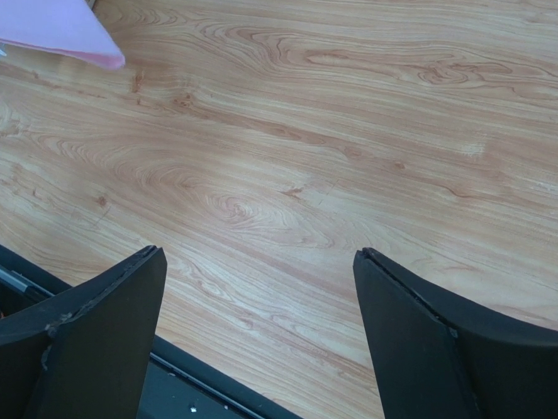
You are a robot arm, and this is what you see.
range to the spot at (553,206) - 35.6 cm
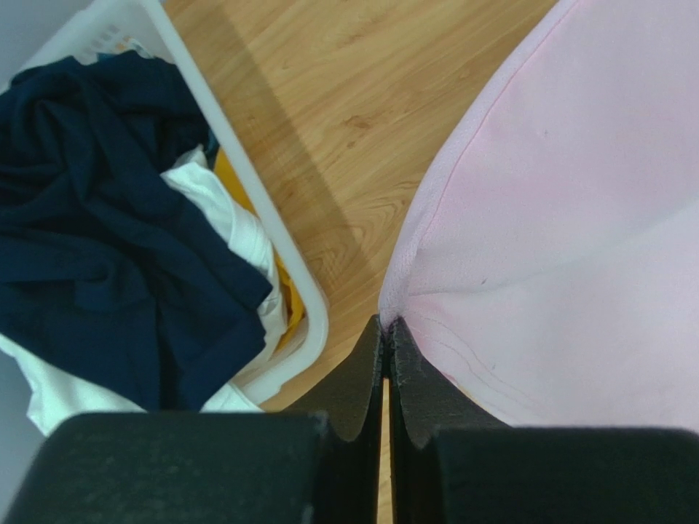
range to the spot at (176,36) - 37.8 cm
